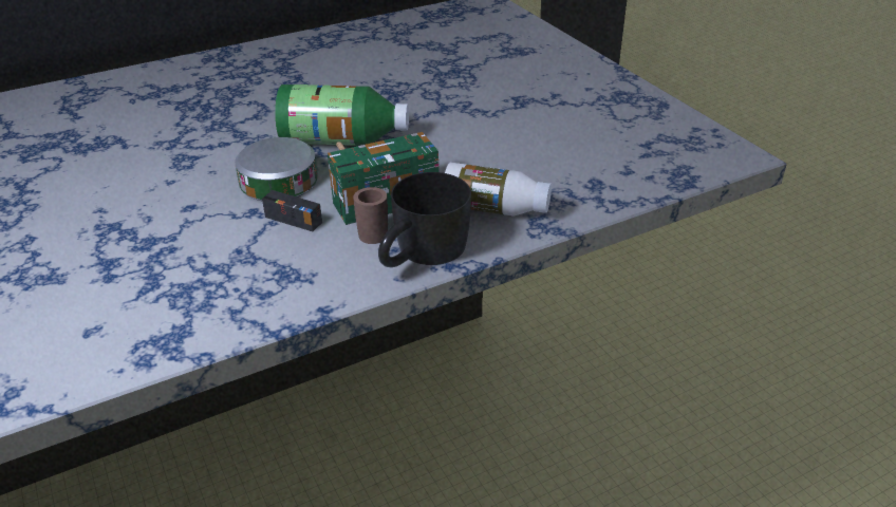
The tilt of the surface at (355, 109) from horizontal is 50 deg.
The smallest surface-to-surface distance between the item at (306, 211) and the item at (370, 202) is 0.04m.
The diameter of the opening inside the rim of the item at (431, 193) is 0.07m.
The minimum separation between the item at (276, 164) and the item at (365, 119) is 0.02m.
